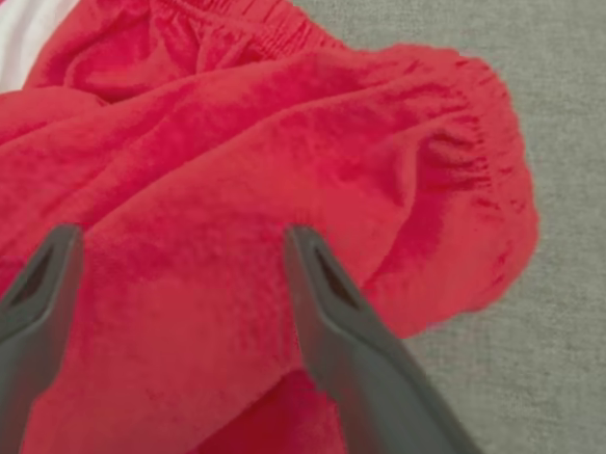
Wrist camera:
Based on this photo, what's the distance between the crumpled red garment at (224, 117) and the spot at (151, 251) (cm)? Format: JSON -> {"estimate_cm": 4.4}
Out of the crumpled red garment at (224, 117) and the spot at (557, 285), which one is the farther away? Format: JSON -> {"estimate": "spot at (557, 285)"}
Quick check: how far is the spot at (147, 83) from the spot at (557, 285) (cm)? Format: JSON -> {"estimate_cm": 13.4}
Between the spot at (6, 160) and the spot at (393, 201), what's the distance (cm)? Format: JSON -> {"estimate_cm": 10.1}
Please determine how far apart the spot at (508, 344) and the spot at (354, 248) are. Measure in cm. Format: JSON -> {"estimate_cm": 6.0}
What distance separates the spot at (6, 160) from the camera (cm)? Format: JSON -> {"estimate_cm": 12.5}
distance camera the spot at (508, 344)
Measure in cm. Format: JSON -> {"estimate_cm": 15.4}
